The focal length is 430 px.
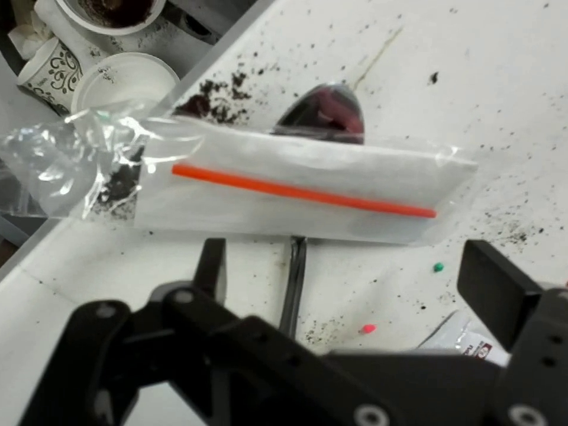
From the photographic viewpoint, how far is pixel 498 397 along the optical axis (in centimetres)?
7.5

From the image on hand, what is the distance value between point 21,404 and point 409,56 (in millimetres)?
244

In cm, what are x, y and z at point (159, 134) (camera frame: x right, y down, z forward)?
(-4.1, -2.6, 14.1)

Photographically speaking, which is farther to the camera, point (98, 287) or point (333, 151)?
point (98, 287)

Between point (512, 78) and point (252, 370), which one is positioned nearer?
point (252, 370)

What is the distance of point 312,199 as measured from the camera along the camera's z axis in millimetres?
166

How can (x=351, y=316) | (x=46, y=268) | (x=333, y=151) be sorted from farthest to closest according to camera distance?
(x=351, y=316)
(x=46, y=268)
(x=333, y=151)

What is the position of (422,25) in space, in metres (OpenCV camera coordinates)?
(0.052, -0.072, 0.169)

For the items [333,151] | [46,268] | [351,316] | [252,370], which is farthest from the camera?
[351,316]

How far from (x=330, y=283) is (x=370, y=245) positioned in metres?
0.027

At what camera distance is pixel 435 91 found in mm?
182

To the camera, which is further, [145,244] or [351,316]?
[351,316]

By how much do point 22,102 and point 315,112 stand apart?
59.2 centimetres

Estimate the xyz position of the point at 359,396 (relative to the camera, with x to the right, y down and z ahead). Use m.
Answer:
(0.013, 0.031, 0.073)

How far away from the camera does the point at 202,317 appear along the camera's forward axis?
0.105 metres

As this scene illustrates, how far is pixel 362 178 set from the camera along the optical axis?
0.537ft

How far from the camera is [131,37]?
60.6 cm

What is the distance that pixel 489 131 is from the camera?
195 millimetres

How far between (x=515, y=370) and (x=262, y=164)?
0.316ft

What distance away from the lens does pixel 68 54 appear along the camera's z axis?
1.979ft

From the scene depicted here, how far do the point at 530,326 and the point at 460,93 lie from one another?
0.115 meters

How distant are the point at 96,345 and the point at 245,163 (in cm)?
7.8

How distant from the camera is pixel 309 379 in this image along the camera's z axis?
78 mm
